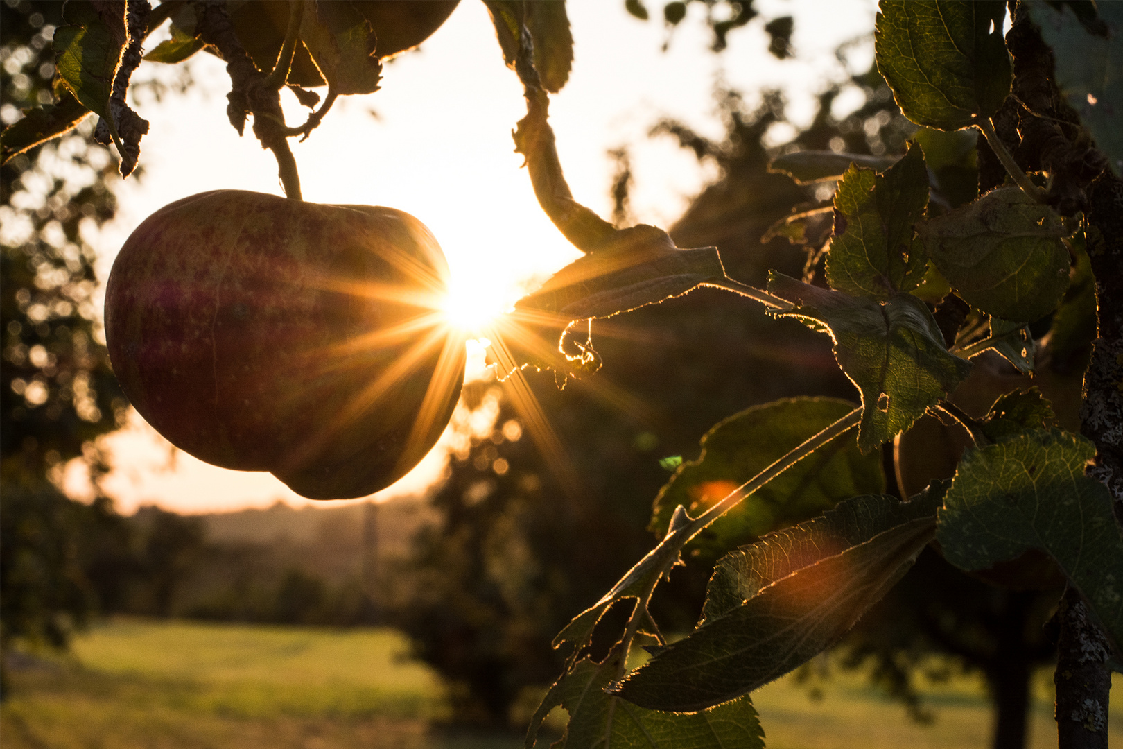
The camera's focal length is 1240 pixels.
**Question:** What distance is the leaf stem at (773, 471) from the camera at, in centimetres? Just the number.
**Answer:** 25.6

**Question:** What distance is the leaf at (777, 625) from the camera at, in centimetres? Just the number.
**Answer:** 21.8

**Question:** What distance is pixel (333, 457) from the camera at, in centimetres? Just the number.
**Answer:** 29.7

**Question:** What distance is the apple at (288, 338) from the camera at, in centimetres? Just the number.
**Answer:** 27.7

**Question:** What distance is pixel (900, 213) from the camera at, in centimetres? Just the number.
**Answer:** 23.1

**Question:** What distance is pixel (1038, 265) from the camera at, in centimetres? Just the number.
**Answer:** 22.4

